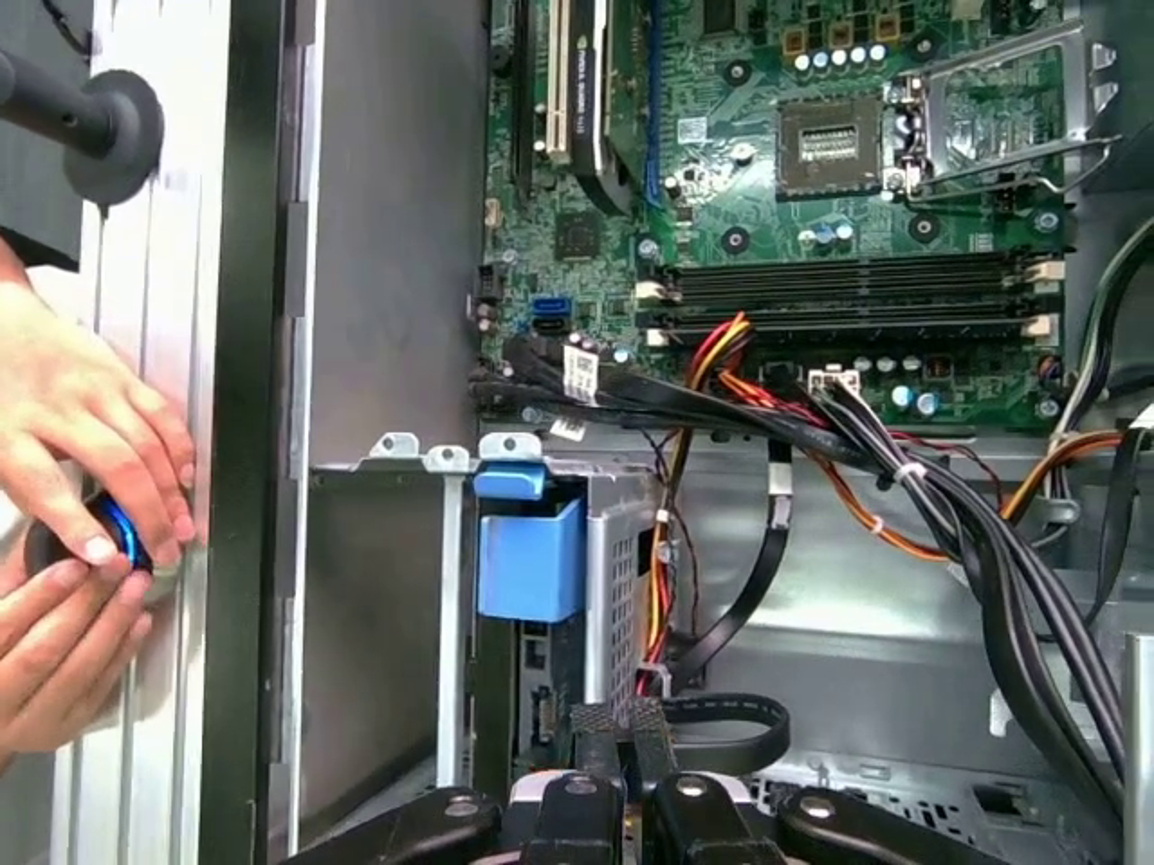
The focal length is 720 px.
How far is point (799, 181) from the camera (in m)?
0.300
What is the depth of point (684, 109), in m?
0.318
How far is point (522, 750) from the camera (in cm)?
18.7
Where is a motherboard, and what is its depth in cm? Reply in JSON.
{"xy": [806, 166], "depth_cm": 30.0}
